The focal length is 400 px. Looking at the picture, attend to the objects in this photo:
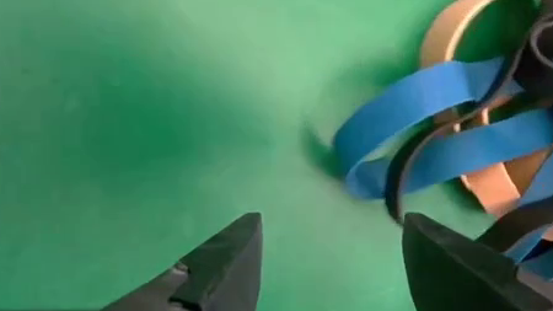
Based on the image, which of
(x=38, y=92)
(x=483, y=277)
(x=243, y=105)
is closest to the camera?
(x=483, y=277)

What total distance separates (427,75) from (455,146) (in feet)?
0.106

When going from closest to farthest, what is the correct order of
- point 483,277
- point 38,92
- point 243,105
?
point 483,277
point 38,92
point 243,105

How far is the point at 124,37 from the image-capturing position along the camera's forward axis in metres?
0.128

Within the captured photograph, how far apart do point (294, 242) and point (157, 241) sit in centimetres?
5.4

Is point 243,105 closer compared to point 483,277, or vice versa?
point 483,277

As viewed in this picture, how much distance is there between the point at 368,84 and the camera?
0.521 ft

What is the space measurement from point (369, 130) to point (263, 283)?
0.078m

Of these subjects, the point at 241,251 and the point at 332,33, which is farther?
the point at 332,33

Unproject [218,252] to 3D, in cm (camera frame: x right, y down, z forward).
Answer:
(-1.1, 1.9, 7.8)

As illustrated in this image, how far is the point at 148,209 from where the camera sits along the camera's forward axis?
0.144 meters

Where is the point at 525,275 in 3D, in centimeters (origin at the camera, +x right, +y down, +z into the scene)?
(4.3, 2.1, 6.6)

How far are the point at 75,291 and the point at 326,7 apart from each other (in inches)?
5.36

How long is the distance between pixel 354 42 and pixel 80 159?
10.6 centimetres

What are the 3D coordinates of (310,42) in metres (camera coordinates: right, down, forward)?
(0.013, -0.041, 0.147)

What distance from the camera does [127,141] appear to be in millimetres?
137

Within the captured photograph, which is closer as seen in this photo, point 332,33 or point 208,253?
point 208,253

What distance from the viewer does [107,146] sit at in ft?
0.443

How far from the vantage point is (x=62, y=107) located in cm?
12.8

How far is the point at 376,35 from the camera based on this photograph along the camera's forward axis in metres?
0.155

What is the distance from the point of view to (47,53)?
12.3 centimetres

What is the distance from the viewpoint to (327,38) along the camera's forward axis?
0.149 m

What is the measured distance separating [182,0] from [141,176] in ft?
0.198
